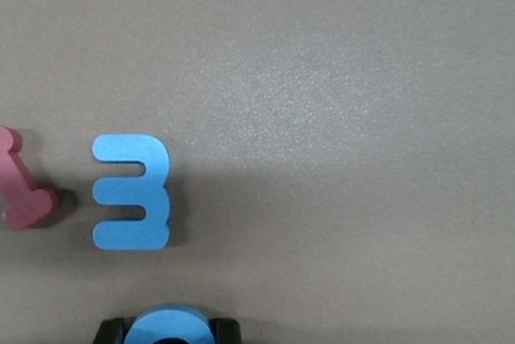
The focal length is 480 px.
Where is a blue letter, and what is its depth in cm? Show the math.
Location: (144, 190)
Edge pixels: (93, 192), (165, 192)
Size in pixels = 165 - 93 = 72 px
Actual size: about 2.2 cm
Distance from the camera = focal length * actual size / size in pixels = 480 * 2.2 / 72 = 14.7 cm
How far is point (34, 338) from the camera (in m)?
0.154
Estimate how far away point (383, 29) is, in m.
0.151
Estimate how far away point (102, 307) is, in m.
0.154
